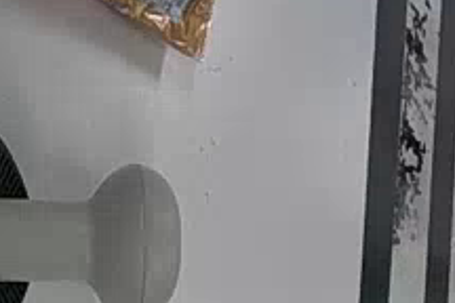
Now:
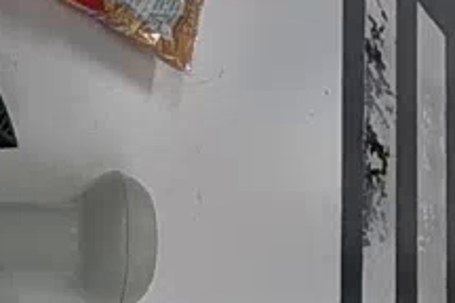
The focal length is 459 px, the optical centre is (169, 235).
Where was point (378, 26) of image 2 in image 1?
[420, 15]
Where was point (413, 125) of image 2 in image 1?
[454, 120]
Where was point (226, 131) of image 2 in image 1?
[241, 123]
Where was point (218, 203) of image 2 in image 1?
[228, 199]
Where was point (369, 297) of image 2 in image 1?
[397, 298]
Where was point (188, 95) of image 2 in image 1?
[200, 84]
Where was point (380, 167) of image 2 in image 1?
[415, 163]
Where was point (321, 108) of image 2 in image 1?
[348, 101]
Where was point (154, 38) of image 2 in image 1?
[162, 21]
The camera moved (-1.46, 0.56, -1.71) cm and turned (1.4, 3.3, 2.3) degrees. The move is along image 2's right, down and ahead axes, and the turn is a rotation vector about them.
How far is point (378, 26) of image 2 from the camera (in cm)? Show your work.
Same point in image 1: (420, 15)
Lens distortion: small
Corrected for the turn = (420, 15) rotated by (-1.4, -3.3, -2.3) degrees = (376, 26)
Disparity in x = 376 - 378 = -2 px, too small to triangulate
Depth by eye ~ 244.1 cm
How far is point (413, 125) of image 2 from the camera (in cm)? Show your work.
Same point in image 1: (454, 120)
Lens distortion: small
Corrected for the turn = (454, 120) rotated by (-1.4, -3.3, -2.3) degrees = (413, 125)
Disparity in x = 413 - 413 = 0 px, too small to triangulate
Depth by eye ~ 275.1 cm
